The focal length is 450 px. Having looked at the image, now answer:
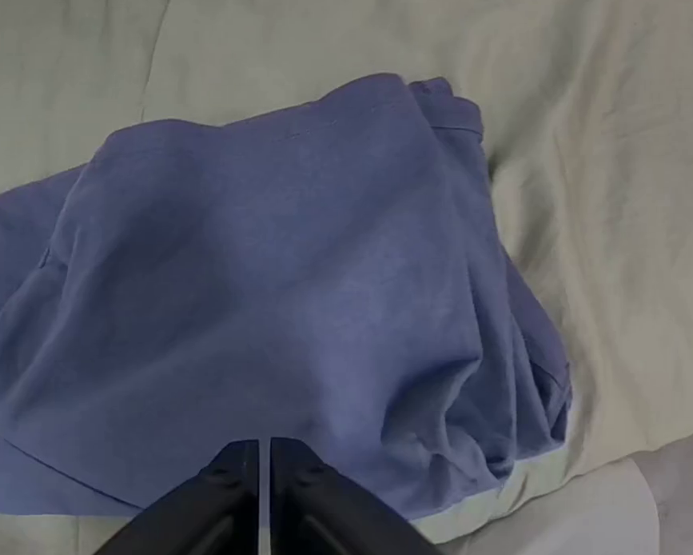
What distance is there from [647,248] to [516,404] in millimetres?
111

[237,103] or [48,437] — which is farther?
[237,103]

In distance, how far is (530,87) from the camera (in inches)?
8.87

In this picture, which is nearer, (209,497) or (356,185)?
(209,497)

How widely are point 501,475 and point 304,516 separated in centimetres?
10.4

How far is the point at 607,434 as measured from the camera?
0.173 m

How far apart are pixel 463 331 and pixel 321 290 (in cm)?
5.3

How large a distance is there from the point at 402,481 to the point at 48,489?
142 millimetres

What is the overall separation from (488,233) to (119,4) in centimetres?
29.6

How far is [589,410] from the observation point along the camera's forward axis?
6.92 inches

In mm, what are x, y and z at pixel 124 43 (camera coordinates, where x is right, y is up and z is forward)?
(-141, 156, 247)

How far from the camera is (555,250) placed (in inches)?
7.65

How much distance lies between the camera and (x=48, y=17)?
26.7 cm

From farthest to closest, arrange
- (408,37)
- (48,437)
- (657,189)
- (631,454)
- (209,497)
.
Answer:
(408,37) → (657,189) → (631,454) → (48,437) → (209,497)

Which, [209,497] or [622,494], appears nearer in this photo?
[209,497]

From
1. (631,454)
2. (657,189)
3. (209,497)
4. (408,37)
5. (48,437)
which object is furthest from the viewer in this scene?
(408,37)

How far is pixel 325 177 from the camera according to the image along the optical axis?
16.9 cm

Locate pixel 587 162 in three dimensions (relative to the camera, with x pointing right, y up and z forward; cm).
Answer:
(12.5, 5.6, 21.0)

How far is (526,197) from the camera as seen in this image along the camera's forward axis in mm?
203

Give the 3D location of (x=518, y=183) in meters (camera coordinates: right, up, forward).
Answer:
(0.082, 0.043, 0.205)

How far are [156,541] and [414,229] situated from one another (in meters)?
0.131

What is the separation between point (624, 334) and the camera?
184mm

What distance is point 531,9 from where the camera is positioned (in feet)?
0.816
